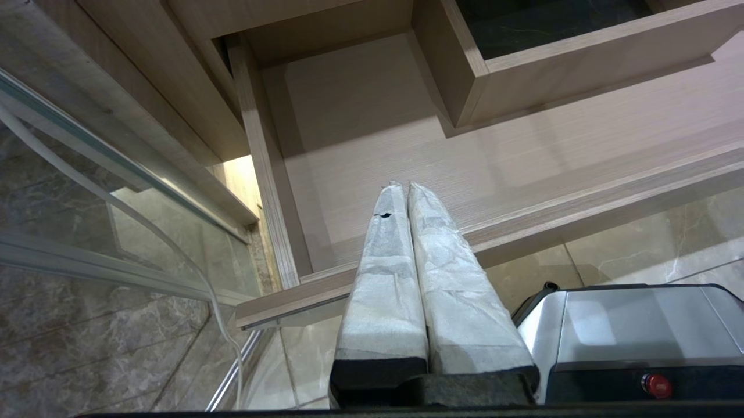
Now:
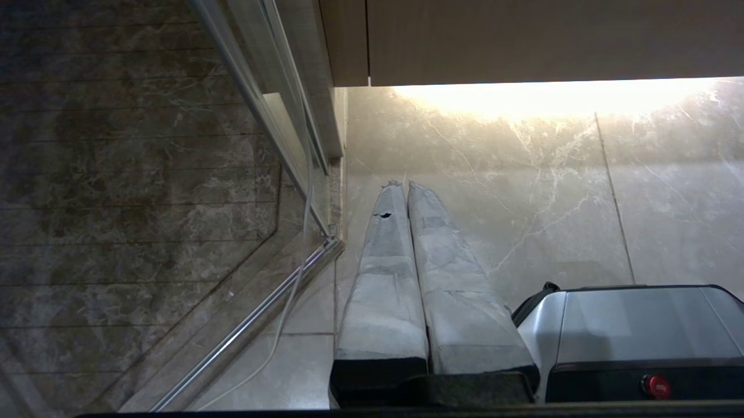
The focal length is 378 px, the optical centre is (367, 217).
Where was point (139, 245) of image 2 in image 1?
[61, 375]
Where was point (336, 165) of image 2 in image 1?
[254, 231]
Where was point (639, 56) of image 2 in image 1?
hidden
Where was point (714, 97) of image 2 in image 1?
hidden
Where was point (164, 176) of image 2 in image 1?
[74, 290]
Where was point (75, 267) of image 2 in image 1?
out of view
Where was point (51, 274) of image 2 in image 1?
out of view
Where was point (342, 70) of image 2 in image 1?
[223, 146]
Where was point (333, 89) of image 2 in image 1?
[222, 165]
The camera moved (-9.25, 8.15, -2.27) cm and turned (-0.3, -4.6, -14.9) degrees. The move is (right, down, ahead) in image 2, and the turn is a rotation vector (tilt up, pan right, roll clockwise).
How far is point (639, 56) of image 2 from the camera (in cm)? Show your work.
Match in image 1: hidden, so can't triangulate
Estimated depth ≈ 57.7 cm
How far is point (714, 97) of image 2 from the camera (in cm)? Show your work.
Match in image 1: hidden, so can't triangulate
Estimated depth ≈ 85.7 cm
